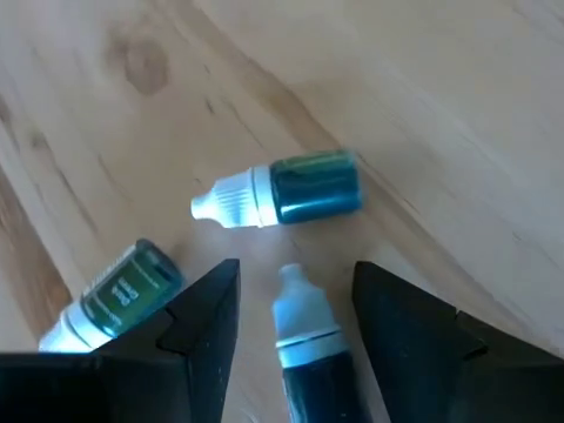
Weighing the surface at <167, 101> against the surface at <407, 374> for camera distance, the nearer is the surface at <407, 374>.
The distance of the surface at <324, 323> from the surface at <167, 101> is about 97 millimeters.
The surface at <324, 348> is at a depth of 95 millimeters.
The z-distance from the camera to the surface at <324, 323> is 98 millimeters.
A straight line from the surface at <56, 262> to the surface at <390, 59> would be 133 millimeters long.
